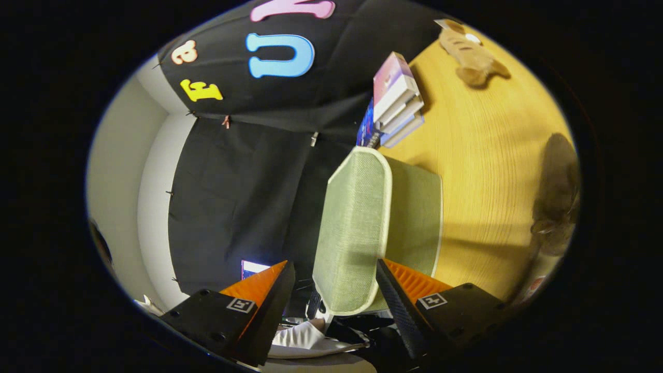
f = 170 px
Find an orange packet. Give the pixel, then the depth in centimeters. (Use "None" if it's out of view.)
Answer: None
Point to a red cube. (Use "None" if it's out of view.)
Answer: None
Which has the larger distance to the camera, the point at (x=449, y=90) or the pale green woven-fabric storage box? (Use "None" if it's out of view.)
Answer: the point at (x=449, y=90)
